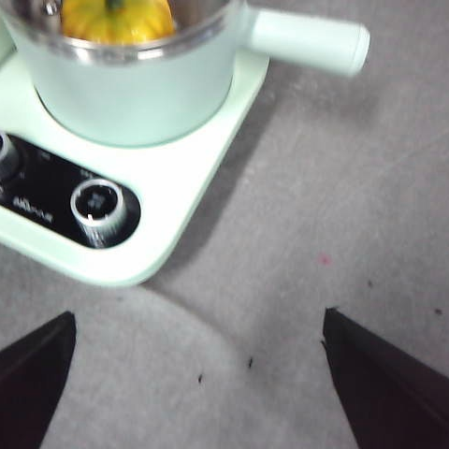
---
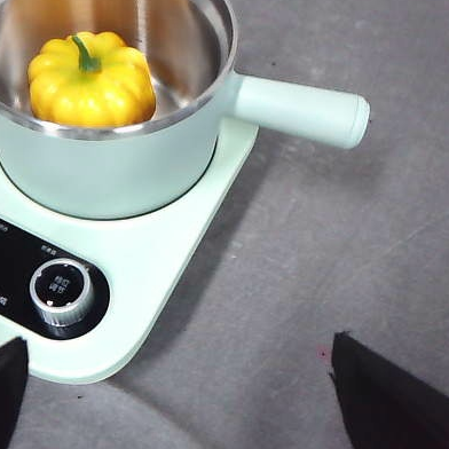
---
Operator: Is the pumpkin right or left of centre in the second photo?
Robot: left
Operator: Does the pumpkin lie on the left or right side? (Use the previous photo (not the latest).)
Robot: left
